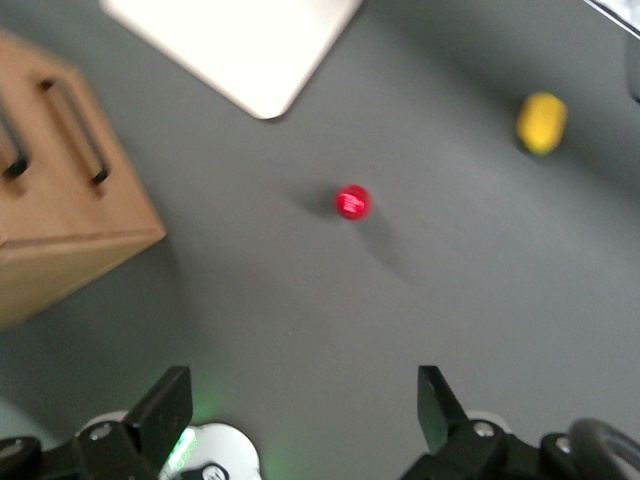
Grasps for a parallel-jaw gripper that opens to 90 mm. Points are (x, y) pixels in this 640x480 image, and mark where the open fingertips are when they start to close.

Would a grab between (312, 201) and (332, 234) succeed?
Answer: No

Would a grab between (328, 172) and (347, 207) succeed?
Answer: No

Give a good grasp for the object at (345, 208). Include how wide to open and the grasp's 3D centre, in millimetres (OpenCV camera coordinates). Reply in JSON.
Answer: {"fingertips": [[342, 182], [365, 222]], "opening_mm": 70, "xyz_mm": [44, -58, 585]}

